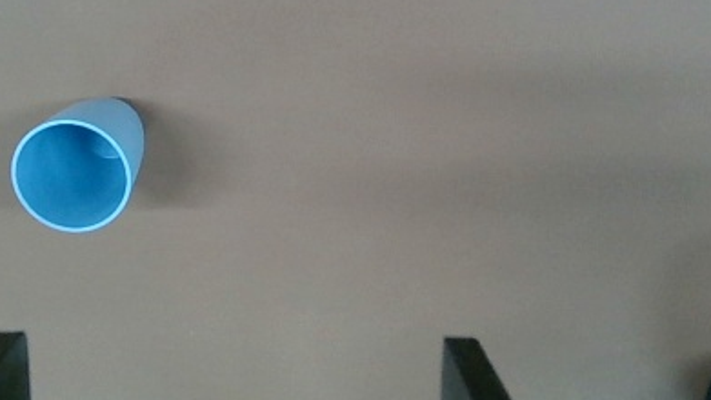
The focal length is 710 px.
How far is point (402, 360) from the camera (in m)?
0.62
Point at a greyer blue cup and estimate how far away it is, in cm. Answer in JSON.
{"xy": [75, 166], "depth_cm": 53.7}
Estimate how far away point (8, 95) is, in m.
0.55
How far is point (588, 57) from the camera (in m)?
0.55
